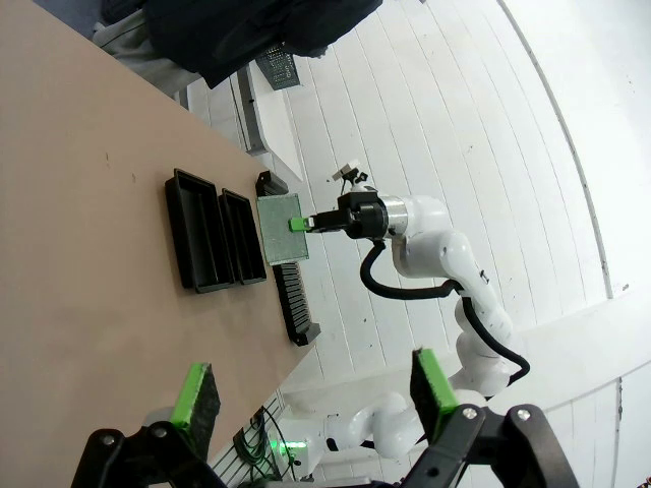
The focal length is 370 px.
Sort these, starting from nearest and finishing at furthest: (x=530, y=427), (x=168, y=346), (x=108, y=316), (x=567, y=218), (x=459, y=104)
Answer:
(x=530, y=427), (x=108, y=316), (x=168, y=346), (x=567, y=218), (x=459, y=104)

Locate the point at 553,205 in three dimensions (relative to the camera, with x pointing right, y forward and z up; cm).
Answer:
(136.7, 188.8, 25.6)

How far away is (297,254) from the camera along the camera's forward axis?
623 mm

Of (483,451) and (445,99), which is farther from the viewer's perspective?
(445,99)

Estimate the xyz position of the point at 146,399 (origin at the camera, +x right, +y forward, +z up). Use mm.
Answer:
(-201, 360, -171)

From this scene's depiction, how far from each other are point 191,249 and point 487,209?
1867mm

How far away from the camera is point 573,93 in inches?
73.87

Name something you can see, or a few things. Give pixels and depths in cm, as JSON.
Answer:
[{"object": "trays", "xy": [204, 249], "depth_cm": 60.1}]

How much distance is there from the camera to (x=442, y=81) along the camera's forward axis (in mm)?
2079

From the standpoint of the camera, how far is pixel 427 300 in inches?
79.14

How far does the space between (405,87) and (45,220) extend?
2.23 m

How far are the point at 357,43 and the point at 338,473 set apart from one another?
111.14 inches

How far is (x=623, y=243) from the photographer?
175.0 cm

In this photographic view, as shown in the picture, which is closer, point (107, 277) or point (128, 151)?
point (107, 277)

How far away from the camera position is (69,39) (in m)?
0.32

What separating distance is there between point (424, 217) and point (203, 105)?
215.0 centimetres

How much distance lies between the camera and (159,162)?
51.2cm

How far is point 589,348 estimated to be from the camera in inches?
68.61
